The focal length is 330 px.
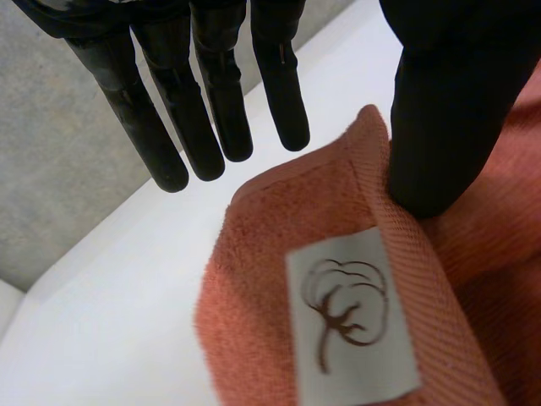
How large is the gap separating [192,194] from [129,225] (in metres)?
0.124

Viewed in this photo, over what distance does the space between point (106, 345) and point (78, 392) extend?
0.033m

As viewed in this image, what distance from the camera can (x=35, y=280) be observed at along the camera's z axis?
56.1 cm

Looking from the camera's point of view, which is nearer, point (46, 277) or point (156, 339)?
point (156, 339)

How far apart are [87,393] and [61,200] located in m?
0.415

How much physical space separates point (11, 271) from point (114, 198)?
0.670ft

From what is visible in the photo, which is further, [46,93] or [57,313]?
[46,93]

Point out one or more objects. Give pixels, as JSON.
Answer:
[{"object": "white label", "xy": [351, 314]}]

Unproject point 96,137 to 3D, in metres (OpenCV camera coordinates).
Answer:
(-0.281, -0.110, 0.531)

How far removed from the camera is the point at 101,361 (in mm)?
235

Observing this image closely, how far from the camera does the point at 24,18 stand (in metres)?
0.454

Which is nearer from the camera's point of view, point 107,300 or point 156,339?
point 156,339

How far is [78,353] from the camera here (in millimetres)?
267

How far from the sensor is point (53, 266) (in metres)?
0.549

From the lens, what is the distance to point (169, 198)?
422mm

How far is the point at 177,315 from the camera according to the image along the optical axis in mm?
217

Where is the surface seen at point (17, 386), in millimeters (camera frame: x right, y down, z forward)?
(-230, 164, 299)

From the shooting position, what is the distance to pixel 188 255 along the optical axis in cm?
27.4
